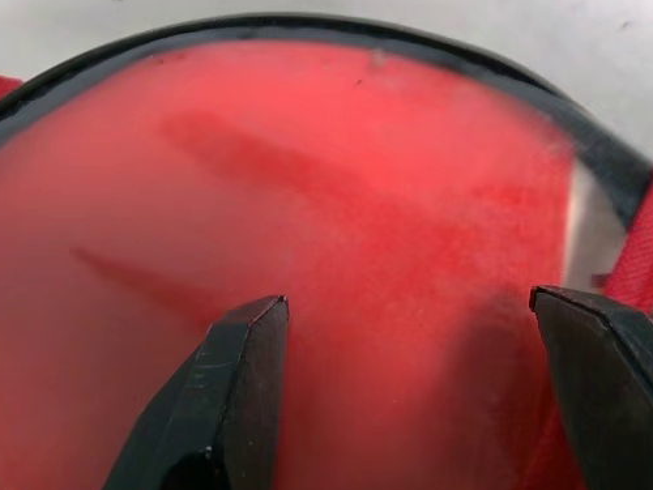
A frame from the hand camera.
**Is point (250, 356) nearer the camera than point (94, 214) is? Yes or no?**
Yes

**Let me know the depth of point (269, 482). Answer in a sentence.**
In camera coordinates, point (269, 482) has a depth of 3.2 inches.

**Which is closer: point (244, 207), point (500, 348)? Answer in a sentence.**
In the depth comparison of point (244, 207) and point (500, 348), the closer one is point (500, 348).

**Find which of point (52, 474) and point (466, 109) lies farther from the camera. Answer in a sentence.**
For point (52, 474) versus point (466, 109), the deeper object is point (466, 109).

